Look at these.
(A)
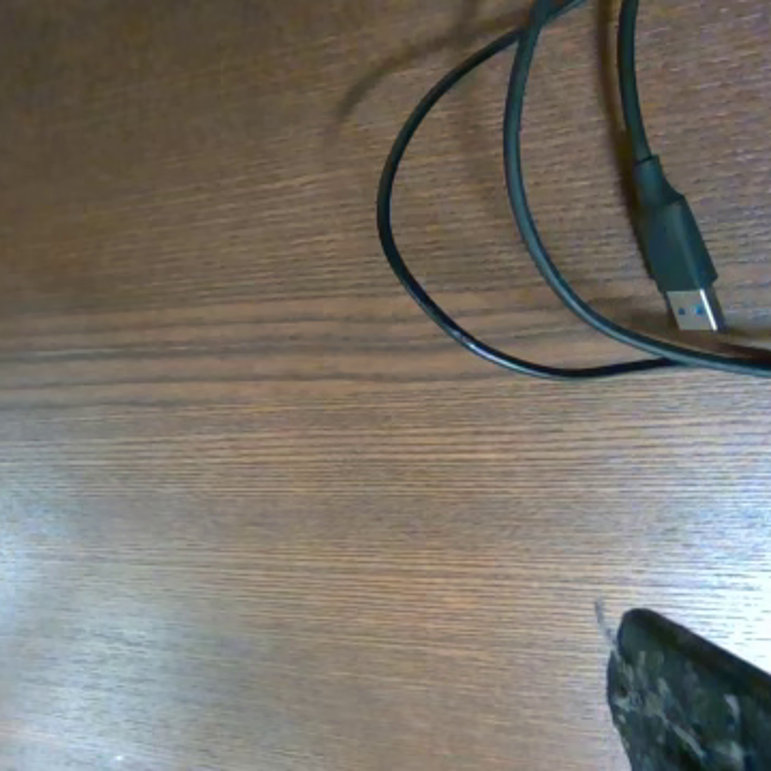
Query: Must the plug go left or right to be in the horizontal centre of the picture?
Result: left
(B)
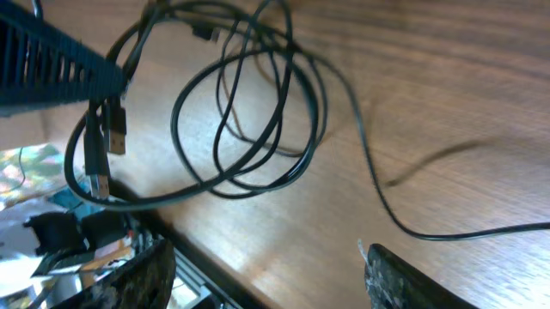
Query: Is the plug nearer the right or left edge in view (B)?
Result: left
